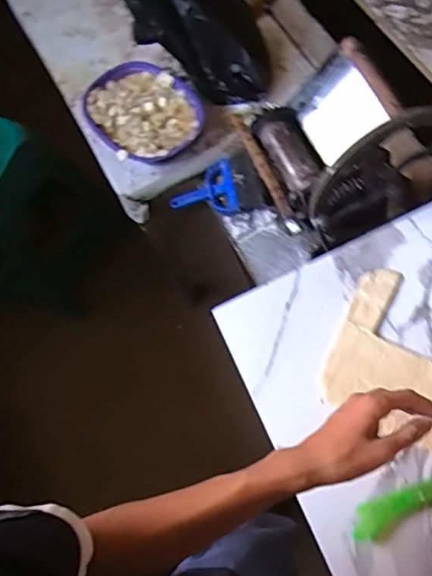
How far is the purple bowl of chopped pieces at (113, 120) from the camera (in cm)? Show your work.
Edge pixels: (100, 76), (189, 148)
True size ≈ 26.3 cm
Apparent size = √((189 - 100)² + (148 - 76)²) = 114 px
Focal length ≈ 520 px
Distance from the camera = focal length · true size / apparent size = 520 · 26.3 / 114 = 120.0 cm
